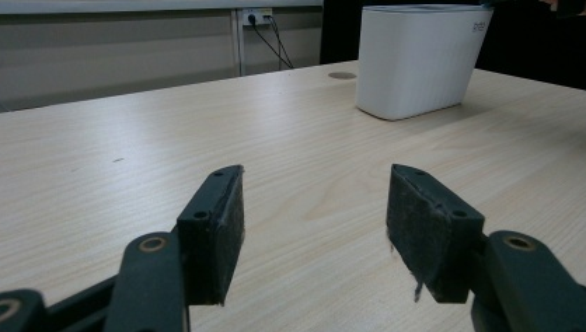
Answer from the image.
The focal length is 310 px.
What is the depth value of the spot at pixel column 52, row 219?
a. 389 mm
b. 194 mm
b.
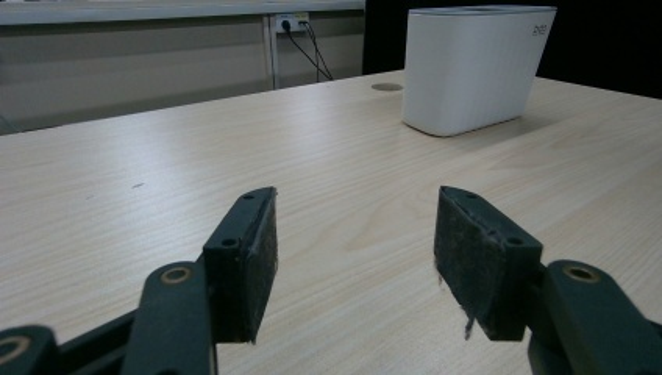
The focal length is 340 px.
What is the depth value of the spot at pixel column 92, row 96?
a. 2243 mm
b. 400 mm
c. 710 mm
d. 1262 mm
d.
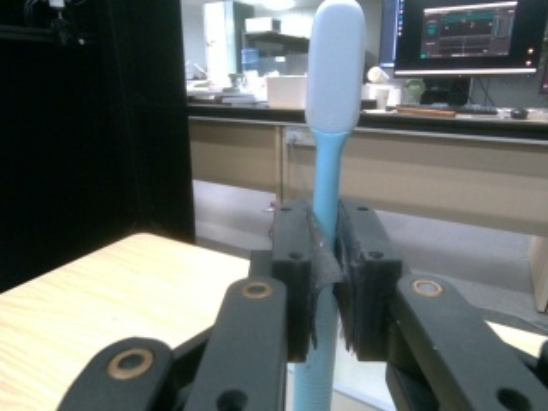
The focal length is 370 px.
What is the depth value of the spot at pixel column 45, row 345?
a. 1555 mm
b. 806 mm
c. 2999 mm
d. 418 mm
d.
